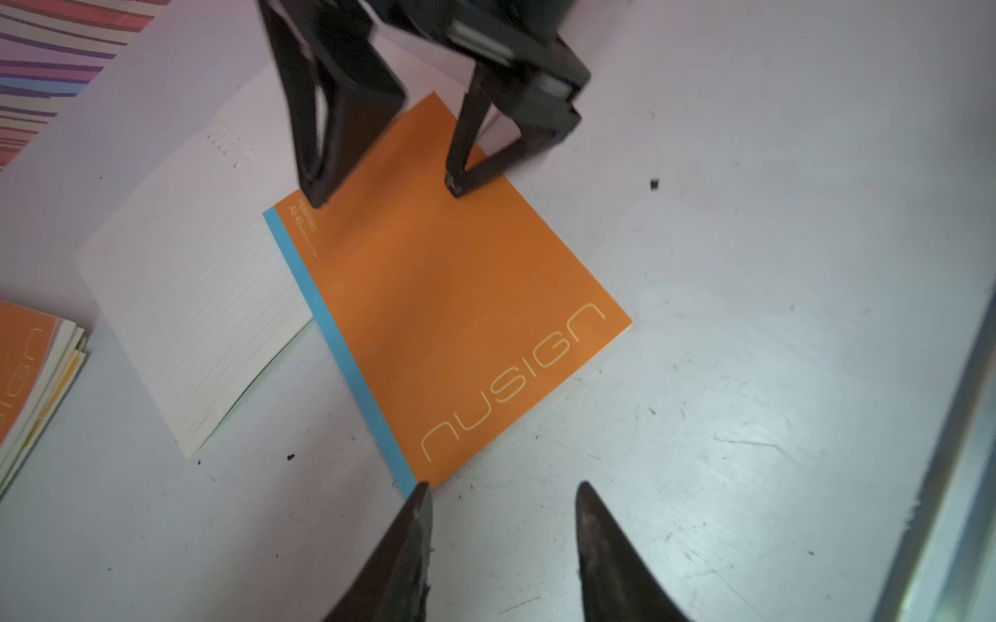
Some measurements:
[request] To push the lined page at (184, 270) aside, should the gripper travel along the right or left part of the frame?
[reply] Left
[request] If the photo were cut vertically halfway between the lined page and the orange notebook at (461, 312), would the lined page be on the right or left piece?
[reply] Left
